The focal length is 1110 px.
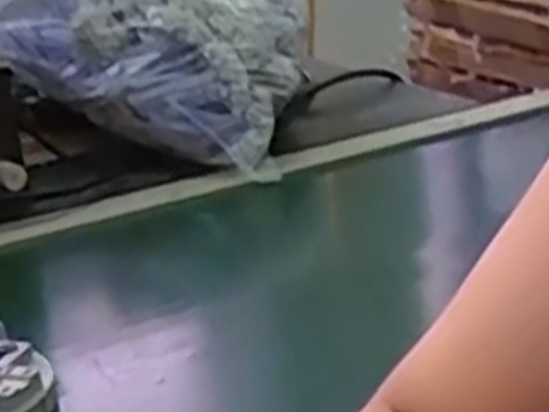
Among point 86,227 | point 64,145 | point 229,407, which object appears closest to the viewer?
point 86,227

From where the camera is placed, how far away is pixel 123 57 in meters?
0.959

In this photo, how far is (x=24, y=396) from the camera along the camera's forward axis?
22.84 inches

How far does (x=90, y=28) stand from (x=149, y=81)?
73 millimetres

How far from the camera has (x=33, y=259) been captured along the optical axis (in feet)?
2.798

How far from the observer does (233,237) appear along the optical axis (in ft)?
3.221

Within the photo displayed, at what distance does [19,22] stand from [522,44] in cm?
63.5

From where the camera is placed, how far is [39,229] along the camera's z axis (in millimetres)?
853

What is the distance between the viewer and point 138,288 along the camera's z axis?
0.959 metres

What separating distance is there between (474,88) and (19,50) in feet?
2.070

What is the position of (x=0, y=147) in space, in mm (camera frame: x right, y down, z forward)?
(-243, -52, 997)

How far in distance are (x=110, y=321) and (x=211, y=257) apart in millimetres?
104

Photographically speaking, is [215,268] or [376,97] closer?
[215,268]

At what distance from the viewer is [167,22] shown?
96.0 centimetres

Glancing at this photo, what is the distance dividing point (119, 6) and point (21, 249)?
255 millimetres

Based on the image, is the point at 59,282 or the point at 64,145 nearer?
the point at 59,282

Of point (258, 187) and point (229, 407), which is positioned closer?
point (258, 187)

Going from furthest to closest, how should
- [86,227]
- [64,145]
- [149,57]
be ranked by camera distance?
[64,145] → [149,57] → [86,227]

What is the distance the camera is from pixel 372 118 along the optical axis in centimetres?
110.0

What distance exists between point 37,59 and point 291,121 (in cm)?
26.9

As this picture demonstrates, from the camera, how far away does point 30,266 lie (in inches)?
33.78

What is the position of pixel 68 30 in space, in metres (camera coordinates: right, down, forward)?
(-0.182, -0.155, 0.996)

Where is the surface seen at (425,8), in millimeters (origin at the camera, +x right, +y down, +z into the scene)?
(194, -254, 1442)
